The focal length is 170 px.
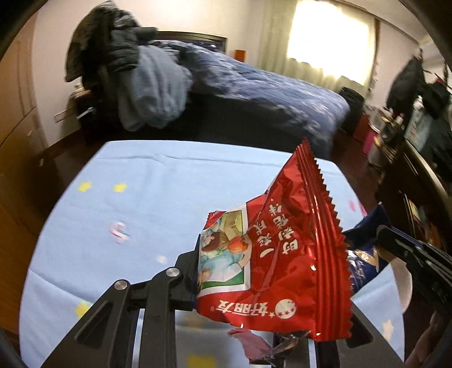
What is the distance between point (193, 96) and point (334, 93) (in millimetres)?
1598

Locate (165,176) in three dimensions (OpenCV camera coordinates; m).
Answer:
(-0.093, -0.030, 0.269)

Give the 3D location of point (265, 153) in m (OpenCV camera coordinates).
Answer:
(0.090, -0.087, 0.351)

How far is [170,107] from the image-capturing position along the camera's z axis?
559 millimetres

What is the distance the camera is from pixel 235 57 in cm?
238.3

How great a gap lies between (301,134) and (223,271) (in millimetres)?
574

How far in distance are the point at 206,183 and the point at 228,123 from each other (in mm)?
519

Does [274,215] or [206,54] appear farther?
[206,54]

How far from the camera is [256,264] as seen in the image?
0.225 feet

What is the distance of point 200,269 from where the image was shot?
79 millimetres

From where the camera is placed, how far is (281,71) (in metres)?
2.440

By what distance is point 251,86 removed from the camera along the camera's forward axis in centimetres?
63.0

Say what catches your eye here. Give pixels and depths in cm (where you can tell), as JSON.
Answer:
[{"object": "blue wrapper", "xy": [363, 257]}, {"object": "red snack wrapper", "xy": [283, 263], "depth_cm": 6.1}, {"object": "light-blue tablecloth", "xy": [158, 204], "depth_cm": 22.6}, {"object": "torn dark red scrap", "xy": [254, 342]}]

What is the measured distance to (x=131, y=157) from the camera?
299mm

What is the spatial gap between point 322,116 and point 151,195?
597mm

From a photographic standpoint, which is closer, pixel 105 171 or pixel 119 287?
pixel 119 287

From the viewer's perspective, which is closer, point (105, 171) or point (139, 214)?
point (139, 214)

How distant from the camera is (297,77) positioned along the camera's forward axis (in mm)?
2336
